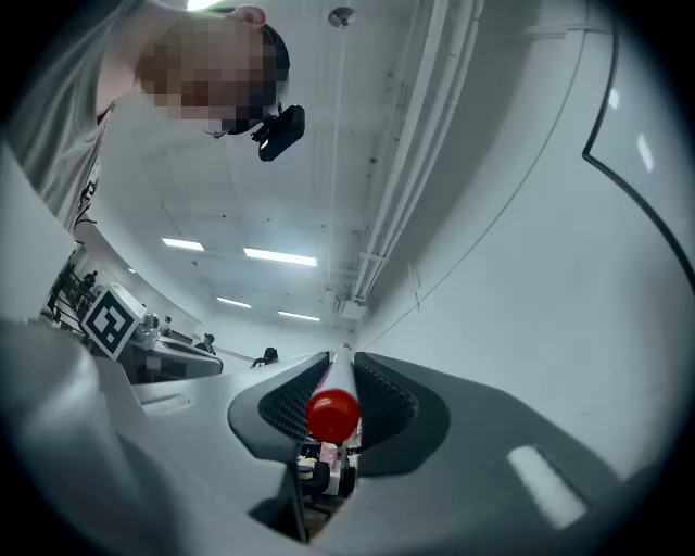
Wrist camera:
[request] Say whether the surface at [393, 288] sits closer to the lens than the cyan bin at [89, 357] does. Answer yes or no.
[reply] I don't see any cyan bin in this image.
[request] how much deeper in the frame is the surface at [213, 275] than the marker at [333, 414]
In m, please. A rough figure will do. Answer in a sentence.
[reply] Along the viewing axis, the surface at [213, 275] lies beyond the marker at [333, 414] by 4.1 metres.
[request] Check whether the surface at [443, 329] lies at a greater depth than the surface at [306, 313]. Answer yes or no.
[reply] No
